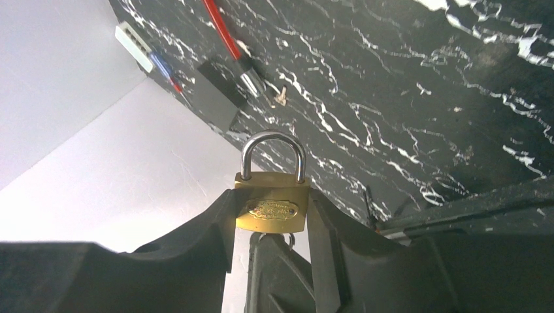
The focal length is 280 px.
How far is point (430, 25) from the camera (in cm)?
21.8
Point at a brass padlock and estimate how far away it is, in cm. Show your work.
Position in the image: (274, 211)
Opposite edges: (235, 181), (308, 181)
Size in pixels = 308 - 235 = 73 px
Real size ≈ 3.5 cm
Depth = focal length × real size / size in pixels = 280 × 3.5 / 73 = 13.4 cm
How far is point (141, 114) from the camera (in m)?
0.80
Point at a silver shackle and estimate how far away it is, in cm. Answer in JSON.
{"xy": [266, 135], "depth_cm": 12.6}
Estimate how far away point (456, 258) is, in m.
0.03
